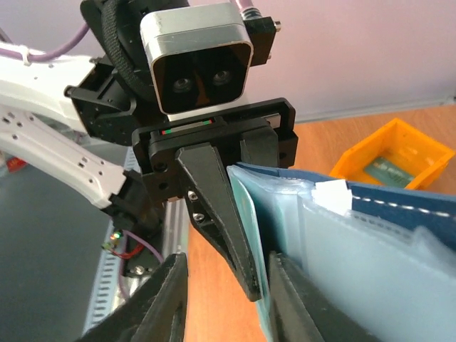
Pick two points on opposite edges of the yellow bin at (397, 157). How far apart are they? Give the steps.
Real size ≈ 15.0 cm
Edge pixels: (358, 143), (429, 184)
Apparent size = √((429 - 358)² + (184 - 143)²) = 82 px
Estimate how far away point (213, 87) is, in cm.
13.1
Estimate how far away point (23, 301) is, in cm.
51.3
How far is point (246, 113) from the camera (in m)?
0.176
